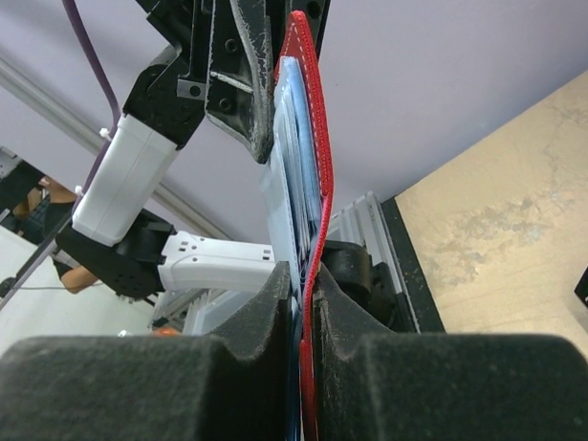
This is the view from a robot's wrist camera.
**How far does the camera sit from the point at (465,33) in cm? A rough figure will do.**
57 centimetres

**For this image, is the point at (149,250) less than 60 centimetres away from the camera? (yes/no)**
yes

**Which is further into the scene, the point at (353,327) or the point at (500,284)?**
the point at (500,284)

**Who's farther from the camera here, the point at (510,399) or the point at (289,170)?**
the point at (289,170)

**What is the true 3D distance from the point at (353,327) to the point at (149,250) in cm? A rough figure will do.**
42 centimetres

